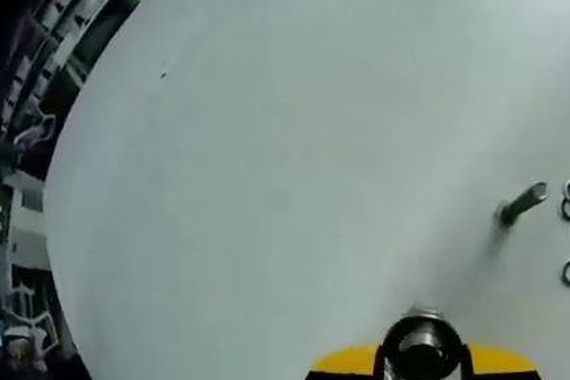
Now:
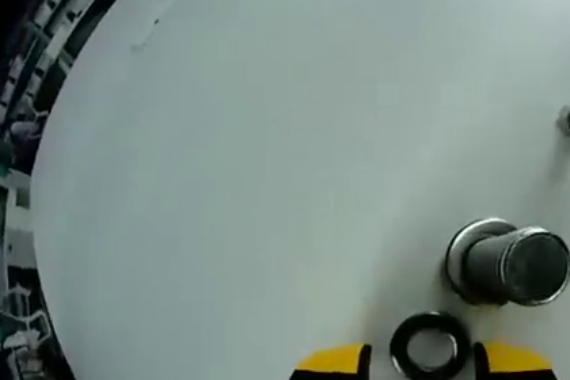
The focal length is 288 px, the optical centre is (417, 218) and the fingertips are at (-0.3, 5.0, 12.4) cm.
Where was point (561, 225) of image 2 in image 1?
[487, 301]
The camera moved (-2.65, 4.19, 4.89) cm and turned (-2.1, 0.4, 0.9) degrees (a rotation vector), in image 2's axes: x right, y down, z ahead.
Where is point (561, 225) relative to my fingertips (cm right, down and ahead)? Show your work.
Match in image 1: (487, 301)
Lens distortion: too large to triangulate
Depth ≈ 13.0 cm
Right of the camera ≈ 7.1 cm
Down from the camera ≈ 0.4 cm
Offset = (right, down, depth) - fingertips = (7.1, 0.4, 13.0) - (-0.3, 5.0, 12.4) = (7.4, -4.6, 0.6) cm
Would closing now pinch that exact spot? no
